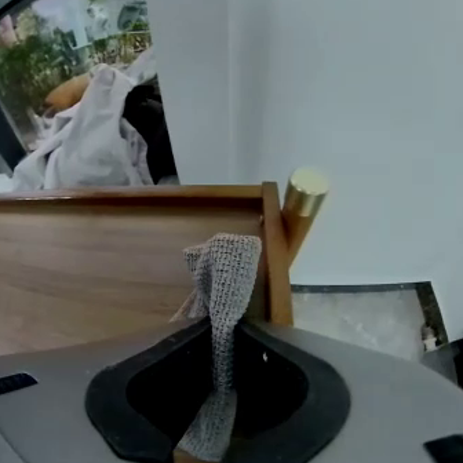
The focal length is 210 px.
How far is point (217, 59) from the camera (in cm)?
21.3
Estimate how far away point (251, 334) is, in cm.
8.2
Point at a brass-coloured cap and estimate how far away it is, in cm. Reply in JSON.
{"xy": [306, 186], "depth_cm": 11.1}
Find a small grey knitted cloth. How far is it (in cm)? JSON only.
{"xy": [223, 262], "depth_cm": 9.7}
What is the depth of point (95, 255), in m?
0.14
